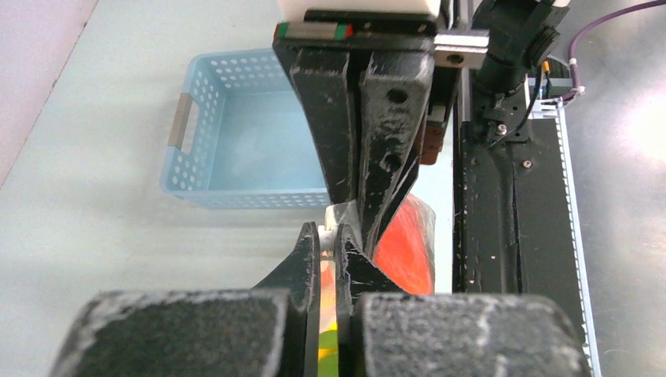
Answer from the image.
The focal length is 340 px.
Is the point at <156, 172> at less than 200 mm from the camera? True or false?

False

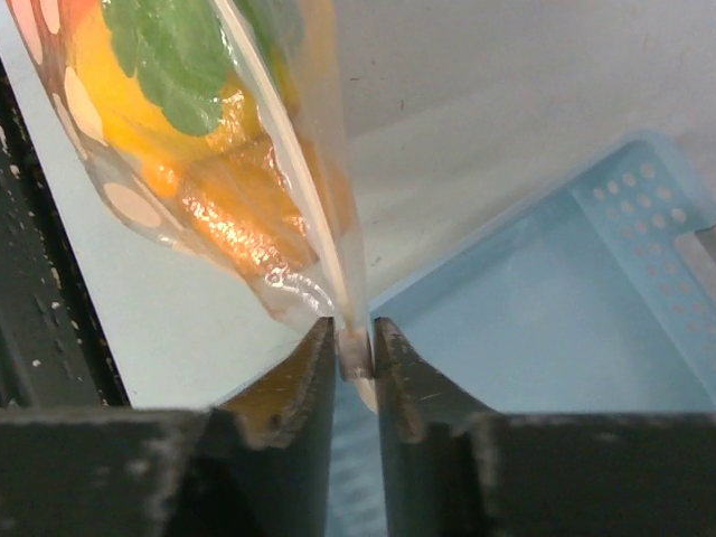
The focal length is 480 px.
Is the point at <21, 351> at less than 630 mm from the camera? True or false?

True

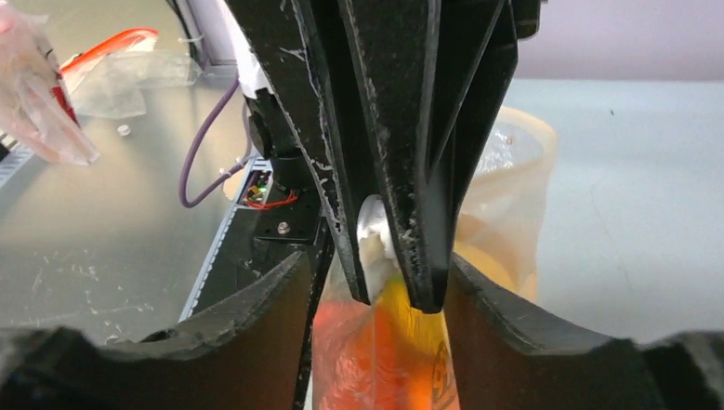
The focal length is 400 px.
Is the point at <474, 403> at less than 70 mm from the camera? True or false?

False

